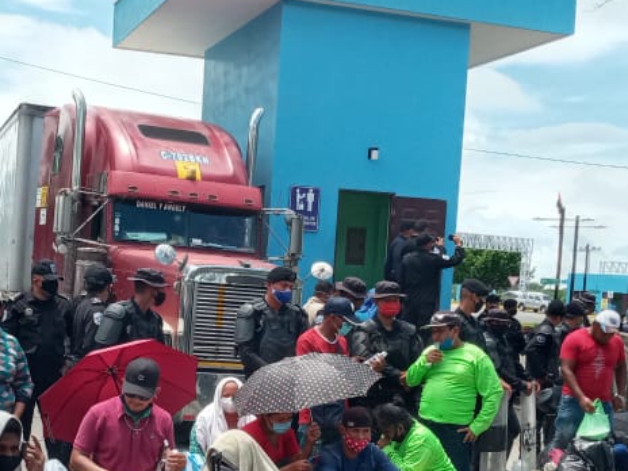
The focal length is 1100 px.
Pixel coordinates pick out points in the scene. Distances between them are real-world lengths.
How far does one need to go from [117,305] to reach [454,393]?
272 cm

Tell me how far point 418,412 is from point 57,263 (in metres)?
5.85

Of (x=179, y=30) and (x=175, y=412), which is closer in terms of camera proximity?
(x=175, y=412)

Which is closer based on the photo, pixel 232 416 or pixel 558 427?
pixel 232 416

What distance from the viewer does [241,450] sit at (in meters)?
6.13

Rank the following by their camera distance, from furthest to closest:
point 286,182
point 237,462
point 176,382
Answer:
1. point 286,182
2. point 176,382
3. point 237,462

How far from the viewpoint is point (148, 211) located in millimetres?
12488

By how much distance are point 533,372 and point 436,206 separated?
29.2 feet

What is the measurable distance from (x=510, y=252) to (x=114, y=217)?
42926mm

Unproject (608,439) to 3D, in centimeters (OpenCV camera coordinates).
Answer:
(280, 196, 1067)

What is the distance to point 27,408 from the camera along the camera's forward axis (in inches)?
292

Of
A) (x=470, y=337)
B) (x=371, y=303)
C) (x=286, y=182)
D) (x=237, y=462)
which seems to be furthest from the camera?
(x=286, y=182)

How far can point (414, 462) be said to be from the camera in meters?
8.02

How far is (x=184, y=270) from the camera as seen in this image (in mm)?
11837

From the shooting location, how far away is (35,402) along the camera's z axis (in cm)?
888

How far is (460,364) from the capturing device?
338 inches

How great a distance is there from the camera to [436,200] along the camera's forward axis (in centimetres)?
2121

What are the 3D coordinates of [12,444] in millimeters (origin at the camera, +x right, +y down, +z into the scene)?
(-1371, 949, 4834)

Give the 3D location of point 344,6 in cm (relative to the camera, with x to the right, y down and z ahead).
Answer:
(54, -428, 2128)

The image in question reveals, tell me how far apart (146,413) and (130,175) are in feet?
20.5

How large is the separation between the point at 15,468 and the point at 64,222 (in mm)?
7308

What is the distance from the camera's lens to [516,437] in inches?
456

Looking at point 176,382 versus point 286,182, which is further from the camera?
point 286,182
